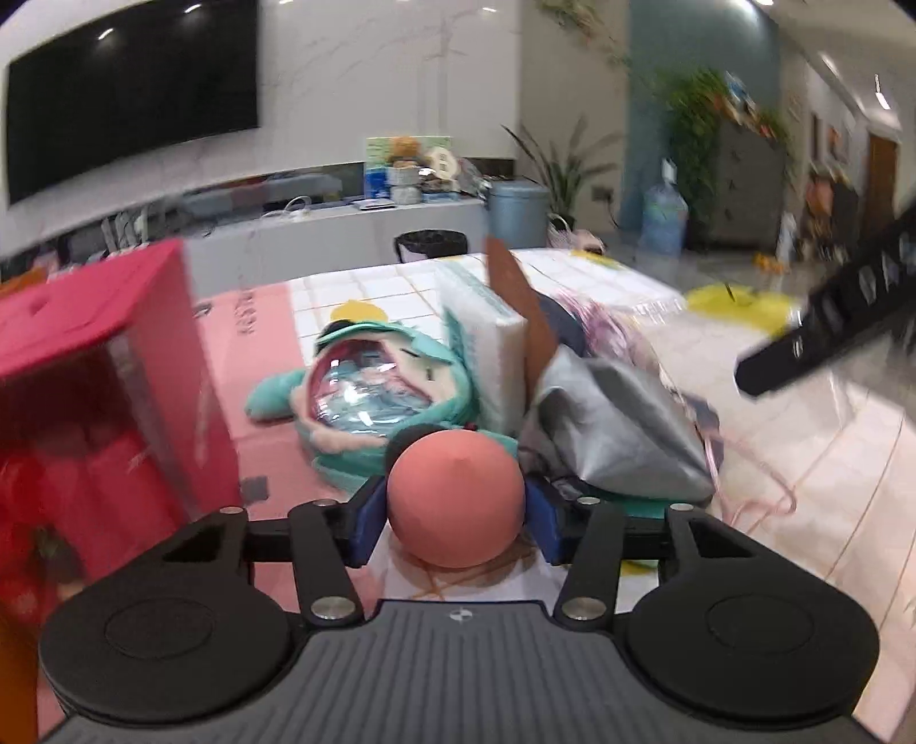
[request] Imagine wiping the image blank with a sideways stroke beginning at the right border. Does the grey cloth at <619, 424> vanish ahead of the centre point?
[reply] yes
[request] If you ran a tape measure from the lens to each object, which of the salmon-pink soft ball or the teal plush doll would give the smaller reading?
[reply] the salmon-pink soft ball
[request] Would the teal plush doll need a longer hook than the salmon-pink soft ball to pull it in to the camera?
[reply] yes
